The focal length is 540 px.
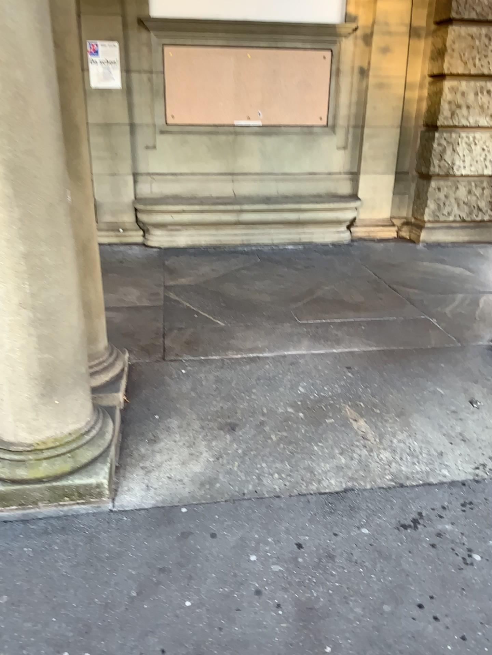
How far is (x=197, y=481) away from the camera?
2328 mm

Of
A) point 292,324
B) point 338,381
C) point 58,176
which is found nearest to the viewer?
point 58,176

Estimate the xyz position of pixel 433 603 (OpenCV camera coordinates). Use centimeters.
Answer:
(62, 93, 178)

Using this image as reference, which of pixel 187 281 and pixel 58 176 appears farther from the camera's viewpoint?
pixel 187 281

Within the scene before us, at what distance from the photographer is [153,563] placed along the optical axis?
6.30ft

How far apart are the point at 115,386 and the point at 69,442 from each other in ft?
1.96

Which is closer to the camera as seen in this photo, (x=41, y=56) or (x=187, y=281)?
(x=41, y=56)

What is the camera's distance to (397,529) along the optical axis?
2.07 meters

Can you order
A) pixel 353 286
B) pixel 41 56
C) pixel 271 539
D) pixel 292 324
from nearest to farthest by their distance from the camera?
1. pixel 41 56
2. pixel 271 539
3. pixel 292 324
4. pixel 353 286

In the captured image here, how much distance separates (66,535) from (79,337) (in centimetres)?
74

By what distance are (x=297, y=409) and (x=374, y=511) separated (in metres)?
0.79

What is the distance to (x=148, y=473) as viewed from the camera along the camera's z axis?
2367mm

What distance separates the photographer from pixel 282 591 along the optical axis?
5.95 ft

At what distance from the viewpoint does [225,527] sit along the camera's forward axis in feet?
6.83

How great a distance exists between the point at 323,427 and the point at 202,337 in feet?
4.07

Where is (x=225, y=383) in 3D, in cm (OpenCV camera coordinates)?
(-11, 36, 310)

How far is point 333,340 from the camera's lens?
3650 mm

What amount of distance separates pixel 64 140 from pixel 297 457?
1640 mm

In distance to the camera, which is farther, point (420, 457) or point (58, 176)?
point (420, 457)

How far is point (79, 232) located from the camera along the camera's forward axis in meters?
2.24

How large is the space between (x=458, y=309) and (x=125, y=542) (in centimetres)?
314

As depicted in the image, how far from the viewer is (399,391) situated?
3041 millimetres

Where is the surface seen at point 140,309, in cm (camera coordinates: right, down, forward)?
(-81, -8, 420)
